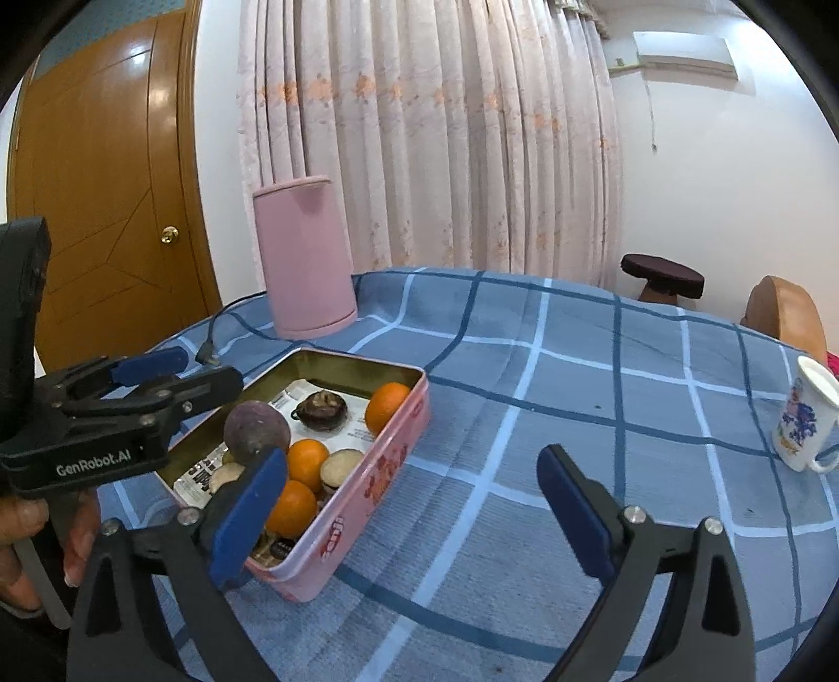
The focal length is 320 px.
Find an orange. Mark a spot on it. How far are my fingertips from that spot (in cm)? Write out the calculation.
Where the fingertips would meet: at (412, 448), depth: about 12.9 cm
Orange: at (386, 401), depth: about 24.4 cm
Forward = object depth - fingertip depth = 24.4 - 12.9 = 11.5 cm
Right of the fingertips: about -1.9 cm
Down from the fingertips: about -0.4 cm
Distance = sqrt(forward^2 + right^2 + down^2) = sqrt(11.5^2 + (-1.9)^2 + (-0.4)^2) = 11.7 cm
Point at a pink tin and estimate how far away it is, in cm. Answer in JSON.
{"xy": [301, 576], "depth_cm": 13.1}
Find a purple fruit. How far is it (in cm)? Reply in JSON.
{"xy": [255, 427], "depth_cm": 19.7}
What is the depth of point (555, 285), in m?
0.411
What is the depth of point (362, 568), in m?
0.165
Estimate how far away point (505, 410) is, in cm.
28.5
